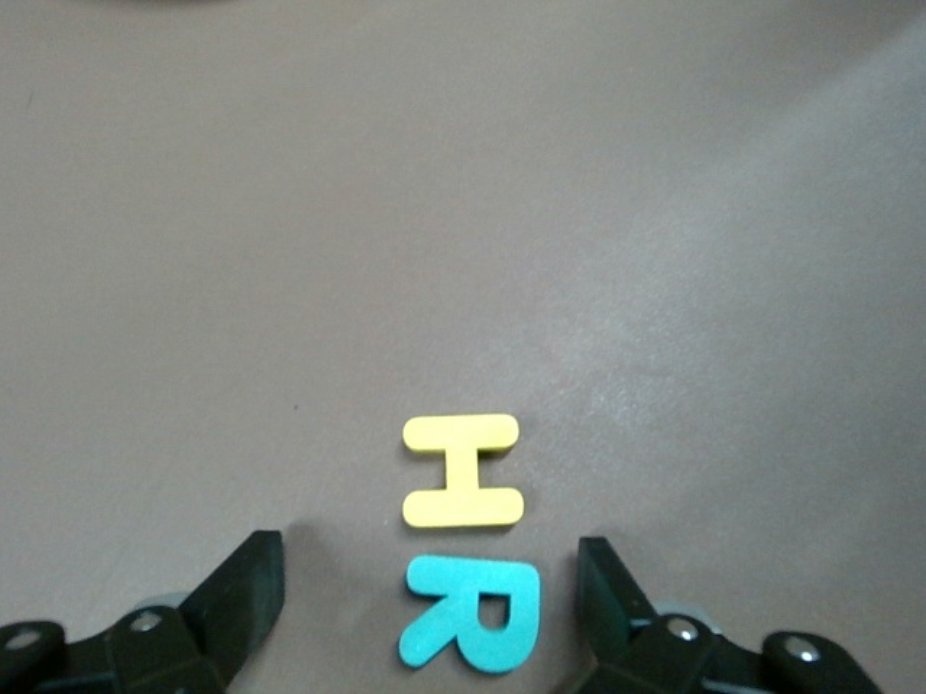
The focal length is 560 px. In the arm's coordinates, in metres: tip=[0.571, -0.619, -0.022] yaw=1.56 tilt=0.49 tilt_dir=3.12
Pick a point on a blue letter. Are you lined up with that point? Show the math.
Blue letter: pixel (455, 579)
Where the gripper would land: (432, 565)
Gap right in the picture ≈ 0.007 m
Gap up in the picture ≈ -0.005 m
Picture right, in the arm's axes = (cos(yaw), sin(yaw)) = (cos(1.56), sin(1.56)) = (0.011, 1.000)
Picture up, in the arm's axes = (-sin(yaw), cos(yaw)) = (-1.000, 0.011)
Move = gap right × picture right + gap up × picture up = 0.007 × (0.011, 1.000) + (-0.005) × (-1.000, 0.011) = (0.005, 0.007) m
Goal = tip + move = (0.571, -0.619) + (0.005, 0.007) = (0.576, -0.612) m
Length of the move = √(0.005² + 0.007²) = 0.009 m
Lined up (within 0.02 m)? 0.009 < 0.02, so yes
